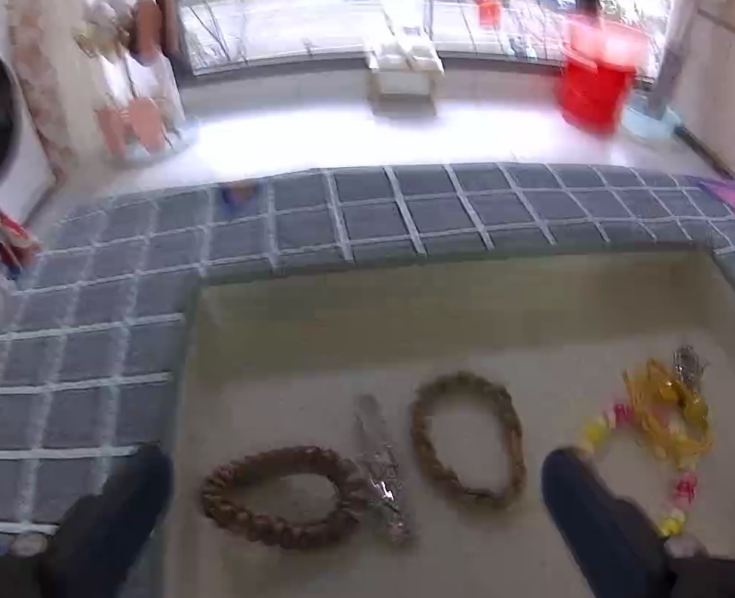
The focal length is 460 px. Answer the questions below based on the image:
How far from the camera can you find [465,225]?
283mm

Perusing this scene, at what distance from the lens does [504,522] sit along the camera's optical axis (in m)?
0.154

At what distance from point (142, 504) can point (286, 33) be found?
6.396ft

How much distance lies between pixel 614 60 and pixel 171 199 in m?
1.767

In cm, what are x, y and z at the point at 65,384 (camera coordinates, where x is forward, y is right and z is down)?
(20.0, -16.0, 4.4)

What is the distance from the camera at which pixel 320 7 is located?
61.83 inches

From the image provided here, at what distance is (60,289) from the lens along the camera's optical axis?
0.815 ft

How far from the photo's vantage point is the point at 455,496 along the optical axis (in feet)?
0.531

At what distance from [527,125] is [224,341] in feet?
5.723

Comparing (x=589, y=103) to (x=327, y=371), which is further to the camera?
(x=589, y=103)

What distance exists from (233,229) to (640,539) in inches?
10.77

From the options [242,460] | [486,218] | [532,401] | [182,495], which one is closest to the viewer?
[182,495]

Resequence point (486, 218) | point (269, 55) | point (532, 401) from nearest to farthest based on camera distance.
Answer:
point (532, 401), point (486, 218), point (269, 55)

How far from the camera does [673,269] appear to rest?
22.6 centimetres

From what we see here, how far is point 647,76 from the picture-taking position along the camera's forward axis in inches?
64.63

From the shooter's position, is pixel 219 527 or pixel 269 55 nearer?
pixel 219 527

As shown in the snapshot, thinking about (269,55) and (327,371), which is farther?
(269,55)

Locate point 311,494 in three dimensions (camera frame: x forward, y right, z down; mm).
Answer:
(158, -21, 73)

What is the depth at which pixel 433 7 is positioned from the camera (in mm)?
1592

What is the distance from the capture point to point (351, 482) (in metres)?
0.153

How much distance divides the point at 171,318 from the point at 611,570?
23.0 centimetres

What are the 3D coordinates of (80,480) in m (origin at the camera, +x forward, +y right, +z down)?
(0.165, -0.130, 0.081)

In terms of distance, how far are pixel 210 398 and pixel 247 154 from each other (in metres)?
1.433
